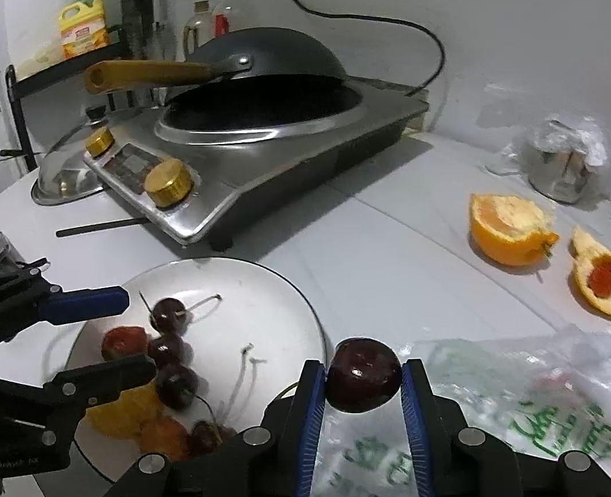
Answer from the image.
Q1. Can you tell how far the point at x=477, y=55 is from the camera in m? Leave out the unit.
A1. 0.453

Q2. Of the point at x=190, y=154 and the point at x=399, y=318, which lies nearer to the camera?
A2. point at x=399, y=318

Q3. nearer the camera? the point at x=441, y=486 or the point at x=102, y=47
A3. point at x=441, y=486

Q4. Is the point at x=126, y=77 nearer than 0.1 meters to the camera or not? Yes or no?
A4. No

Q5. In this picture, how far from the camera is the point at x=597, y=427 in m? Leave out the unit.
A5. 0.153

